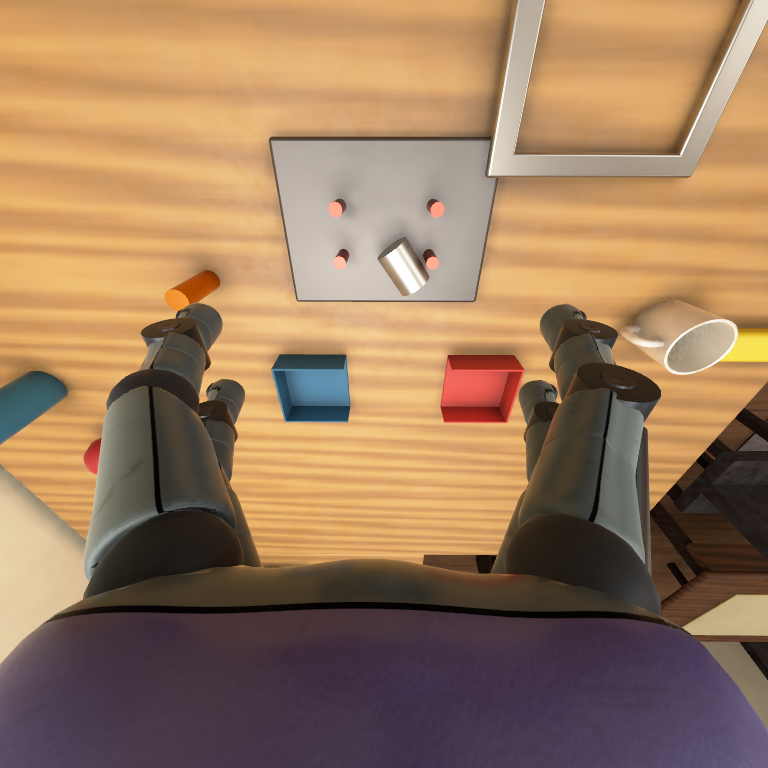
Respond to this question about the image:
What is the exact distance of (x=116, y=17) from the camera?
12.12 inches

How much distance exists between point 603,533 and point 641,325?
1.935 ft

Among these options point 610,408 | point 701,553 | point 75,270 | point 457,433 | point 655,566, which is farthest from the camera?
point 655,566

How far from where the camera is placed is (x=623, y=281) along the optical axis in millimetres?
460

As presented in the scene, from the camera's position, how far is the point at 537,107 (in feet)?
1.134

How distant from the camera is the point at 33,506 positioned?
81.3cm

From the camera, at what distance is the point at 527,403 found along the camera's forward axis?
134mm

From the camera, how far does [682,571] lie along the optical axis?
3065 mm

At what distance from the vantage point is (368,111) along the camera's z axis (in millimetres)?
349

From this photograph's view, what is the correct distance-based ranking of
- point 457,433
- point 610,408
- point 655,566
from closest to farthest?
point 610,408
point 457,433
point 655,566

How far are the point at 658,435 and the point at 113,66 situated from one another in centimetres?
105.0

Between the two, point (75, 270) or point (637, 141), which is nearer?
point (637, 141)

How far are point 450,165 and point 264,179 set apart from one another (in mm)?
236

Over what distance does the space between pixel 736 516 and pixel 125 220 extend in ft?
7.609

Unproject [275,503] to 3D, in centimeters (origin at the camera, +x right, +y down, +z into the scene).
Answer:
(-29.1, 32.0, 80.6)

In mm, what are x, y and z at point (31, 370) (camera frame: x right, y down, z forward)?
(-658, -25, 561)

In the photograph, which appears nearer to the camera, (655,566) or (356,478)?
(356,478)

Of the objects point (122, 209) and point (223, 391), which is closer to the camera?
point (223, 391)

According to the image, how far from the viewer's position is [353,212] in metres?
0.395

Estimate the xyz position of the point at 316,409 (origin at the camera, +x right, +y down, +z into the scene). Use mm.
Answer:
(-133, 50, 592)

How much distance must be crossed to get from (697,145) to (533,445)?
19.70 inches

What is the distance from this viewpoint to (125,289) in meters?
0.471

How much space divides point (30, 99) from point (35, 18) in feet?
0.252
